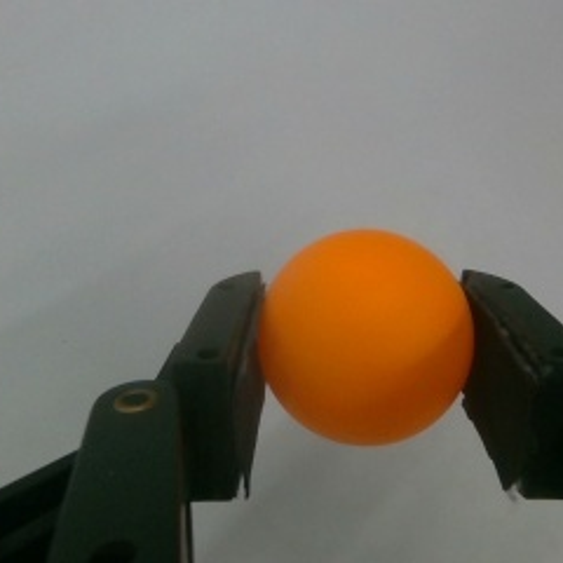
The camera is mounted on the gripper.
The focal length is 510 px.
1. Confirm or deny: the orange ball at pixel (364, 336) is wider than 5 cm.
No.
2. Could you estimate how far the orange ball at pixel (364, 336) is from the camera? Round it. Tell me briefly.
Close to 8 cm.
